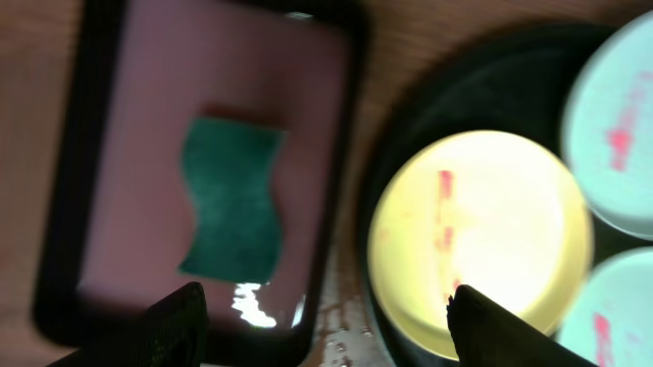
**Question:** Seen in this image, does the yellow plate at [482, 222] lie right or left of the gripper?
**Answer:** Right.

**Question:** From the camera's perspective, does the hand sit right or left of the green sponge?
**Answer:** Right.

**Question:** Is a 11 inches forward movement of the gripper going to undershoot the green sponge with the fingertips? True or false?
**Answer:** False.

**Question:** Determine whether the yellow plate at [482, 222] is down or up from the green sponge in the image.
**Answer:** Down.

